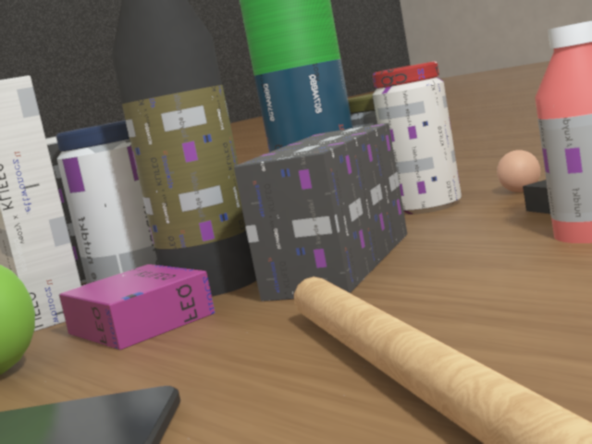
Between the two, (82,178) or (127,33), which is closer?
(127,33)

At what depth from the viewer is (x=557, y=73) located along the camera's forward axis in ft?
1.78

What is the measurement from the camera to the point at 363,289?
1.785 feet

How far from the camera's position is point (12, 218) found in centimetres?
58.7

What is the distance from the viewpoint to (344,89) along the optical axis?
808 millimetres

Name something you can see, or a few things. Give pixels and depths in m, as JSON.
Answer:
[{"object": "ball", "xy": [518, 170], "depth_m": 0.754}, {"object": "jar", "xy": [419, 136], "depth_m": 0.744}]

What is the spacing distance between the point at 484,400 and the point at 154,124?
365 mm

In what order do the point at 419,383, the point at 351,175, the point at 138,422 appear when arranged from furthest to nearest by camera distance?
the point at 351,175 > the point at 138,422 > the point at 419,383

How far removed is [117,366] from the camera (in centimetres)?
47.9

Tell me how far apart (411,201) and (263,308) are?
0.26 meters

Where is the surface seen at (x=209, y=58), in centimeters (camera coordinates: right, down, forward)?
(-6.3, -11.9, 59.4)

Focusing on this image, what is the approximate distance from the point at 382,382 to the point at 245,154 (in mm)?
1482

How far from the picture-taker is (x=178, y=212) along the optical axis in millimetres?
592

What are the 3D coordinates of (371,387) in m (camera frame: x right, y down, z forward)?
(0.035, 0.076, 0.376)

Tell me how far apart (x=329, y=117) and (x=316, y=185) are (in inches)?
10.77

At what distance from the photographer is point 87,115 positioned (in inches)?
132.85

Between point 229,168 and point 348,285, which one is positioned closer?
point 348,285

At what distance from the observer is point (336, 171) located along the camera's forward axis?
1.766ft
